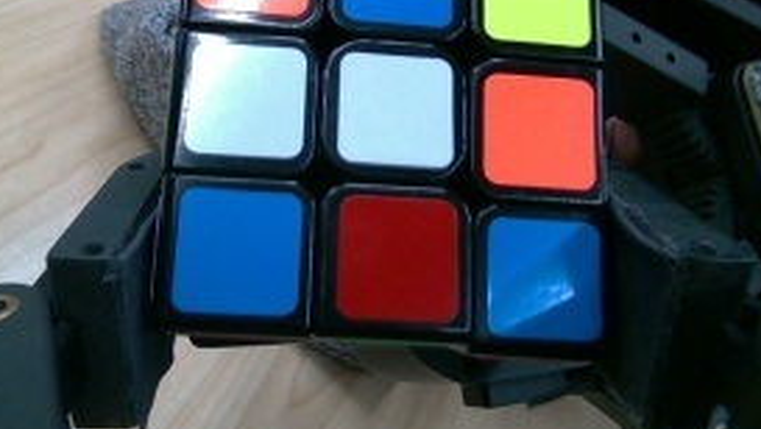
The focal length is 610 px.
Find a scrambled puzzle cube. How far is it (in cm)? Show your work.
Position in the image: (383, 201)
Edges: (170, 118), (601, 144)
Apparent size = sqrt((601 - 170)^2 + (144 - 118)^2) = 432 px
True size: about 6.2 cm
Depth = focal length * true size / apparent size = 610 * 6.2 / 432 = 8.8 cm
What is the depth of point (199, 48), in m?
0.086
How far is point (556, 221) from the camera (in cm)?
8.5
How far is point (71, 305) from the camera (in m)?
0.074
